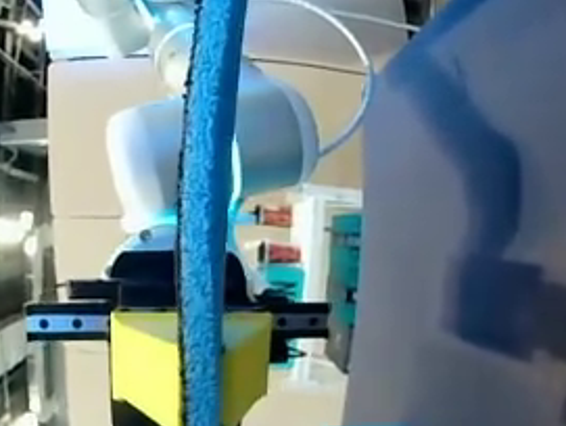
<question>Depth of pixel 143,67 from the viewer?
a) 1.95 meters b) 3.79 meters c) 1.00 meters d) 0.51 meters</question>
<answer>a)</answer>
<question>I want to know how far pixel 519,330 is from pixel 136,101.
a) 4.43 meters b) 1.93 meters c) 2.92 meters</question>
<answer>b)</answer>
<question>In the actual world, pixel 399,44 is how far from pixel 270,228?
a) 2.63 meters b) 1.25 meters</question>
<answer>b)</answer>
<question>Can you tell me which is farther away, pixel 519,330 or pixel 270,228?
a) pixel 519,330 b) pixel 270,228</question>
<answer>b)</answer>
